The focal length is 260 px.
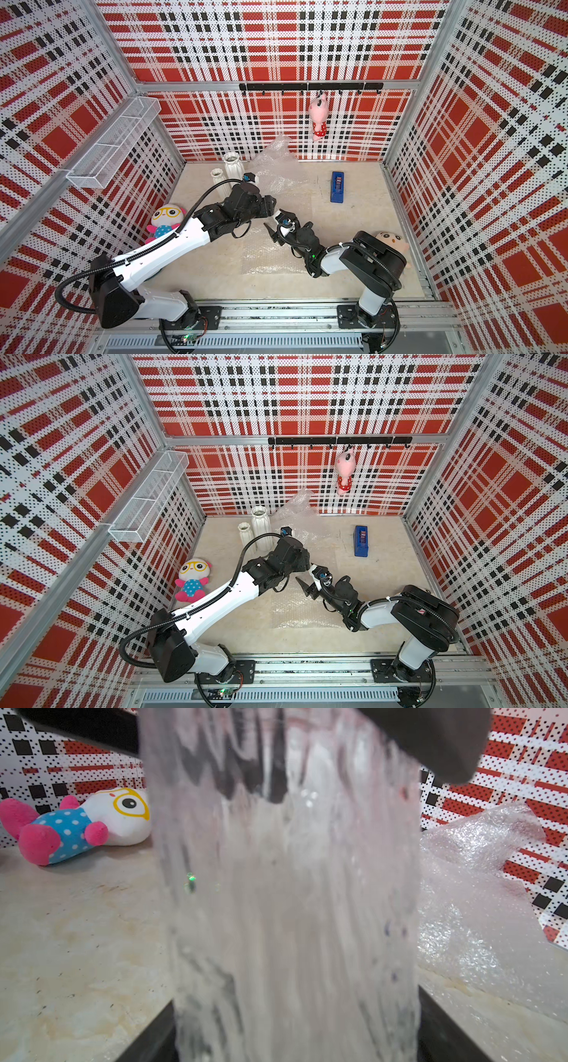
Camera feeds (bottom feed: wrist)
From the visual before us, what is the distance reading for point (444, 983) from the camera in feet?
1.04

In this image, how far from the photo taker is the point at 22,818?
0.38 m

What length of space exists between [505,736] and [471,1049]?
1.650ft

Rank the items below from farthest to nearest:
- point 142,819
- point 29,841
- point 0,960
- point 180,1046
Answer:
point 142,819 > point 29,841 > point 0,960 > point 180,1046

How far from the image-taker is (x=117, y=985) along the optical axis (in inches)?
10.77

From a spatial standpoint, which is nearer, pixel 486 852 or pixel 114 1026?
pixel 114 1026

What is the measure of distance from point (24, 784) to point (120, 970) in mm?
372

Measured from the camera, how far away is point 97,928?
32.7cm

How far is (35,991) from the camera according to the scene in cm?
26.1

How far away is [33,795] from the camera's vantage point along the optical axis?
44.6 cm

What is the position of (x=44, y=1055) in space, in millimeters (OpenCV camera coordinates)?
(-185, 122, 223)

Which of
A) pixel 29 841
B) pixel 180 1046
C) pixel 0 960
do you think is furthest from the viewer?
pixel 29 841

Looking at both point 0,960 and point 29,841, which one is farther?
point 29,841

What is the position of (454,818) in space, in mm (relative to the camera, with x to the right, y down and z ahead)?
(325, -119, 469)

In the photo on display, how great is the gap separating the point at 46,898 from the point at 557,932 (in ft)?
2.54

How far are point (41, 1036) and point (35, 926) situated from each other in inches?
5.61

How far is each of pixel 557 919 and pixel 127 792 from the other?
75.7 centimetres

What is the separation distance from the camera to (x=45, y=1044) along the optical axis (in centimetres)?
22.9

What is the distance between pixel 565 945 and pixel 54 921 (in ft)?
2.46

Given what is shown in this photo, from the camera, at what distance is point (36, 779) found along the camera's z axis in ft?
1.44

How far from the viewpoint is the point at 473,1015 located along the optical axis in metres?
0.29

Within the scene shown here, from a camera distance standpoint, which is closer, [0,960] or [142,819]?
[0,960]

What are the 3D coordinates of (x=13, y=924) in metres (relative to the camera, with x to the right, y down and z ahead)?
(-0.307, 0.040, 0.318)
